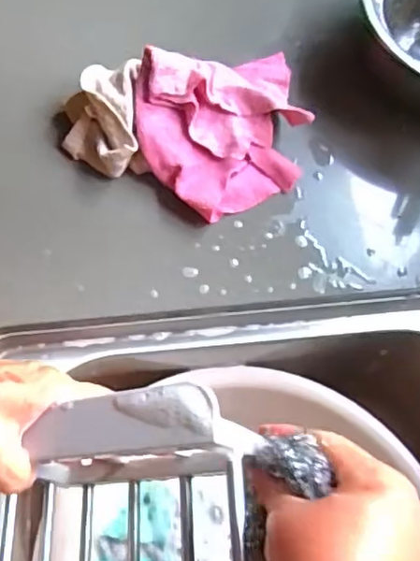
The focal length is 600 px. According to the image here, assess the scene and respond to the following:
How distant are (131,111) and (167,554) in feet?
1.235

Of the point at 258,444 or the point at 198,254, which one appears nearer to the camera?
the point at 258,444

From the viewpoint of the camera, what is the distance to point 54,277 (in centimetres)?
41.9

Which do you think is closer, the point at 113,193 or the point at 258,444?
the point at 258,444

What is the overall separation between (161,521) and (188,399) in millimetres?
278

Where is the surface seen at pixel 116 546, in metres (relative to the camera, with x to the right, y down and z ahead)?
(-0.085, 0.231, 0.521)

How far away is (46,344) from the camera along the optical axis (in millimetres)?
423

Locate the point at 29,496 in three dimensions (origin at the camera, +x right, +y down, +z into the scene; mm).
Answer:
(-141, 166, 447)

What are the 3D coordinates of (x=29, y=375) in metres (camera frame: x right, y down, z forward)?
(-0.108, 0.056, 0.342)

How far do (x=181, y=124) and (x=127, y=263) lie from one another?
11.1 cm

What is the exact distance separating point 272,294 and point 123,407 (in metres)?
0.156

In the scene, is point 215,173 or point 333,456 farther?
point 215,173

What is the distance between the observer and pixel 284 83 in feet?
1.602

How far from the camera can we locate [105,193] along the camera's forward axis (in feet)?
1.463

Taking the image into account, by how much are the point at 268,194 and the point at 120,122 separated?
0.407 feet

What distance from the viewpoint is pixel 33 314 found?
0.411m

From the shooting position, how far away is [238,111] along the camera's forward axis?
17.68 inches

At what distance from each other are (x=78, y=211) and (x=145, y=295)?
0.084 metres

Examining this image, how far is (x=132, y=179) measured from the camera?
1.482 ft

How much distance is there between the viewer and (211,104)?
0.442 metres

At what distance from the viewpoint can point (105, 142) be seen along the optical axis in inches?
17.15
